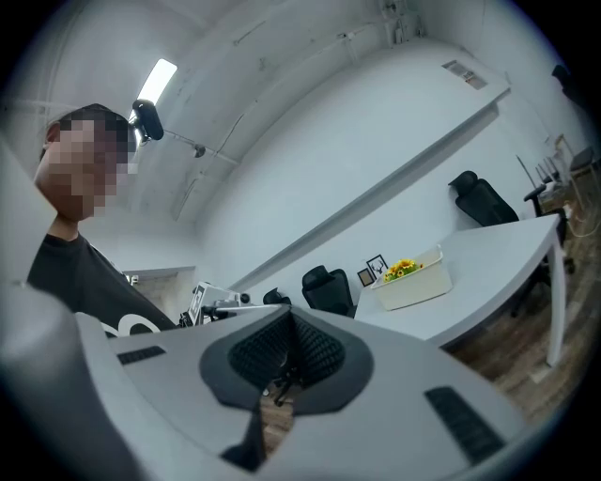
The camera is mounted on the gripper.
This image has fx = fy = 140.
Which of the spot at pixel column 297, row 283 and the spot at pixel column 190, row 211 is the camera farther from?
spot at pixel column 190, row 211
please estimate depth for the spot at pixel column 172, row 165
Give it in m. Leave out the unit.
1.49
What is the distance between the spot at pixel column 297, row 283 and the spot at pixel column 195, row 163, measured point to point? Give it in m. Leave out the unit.
2.18
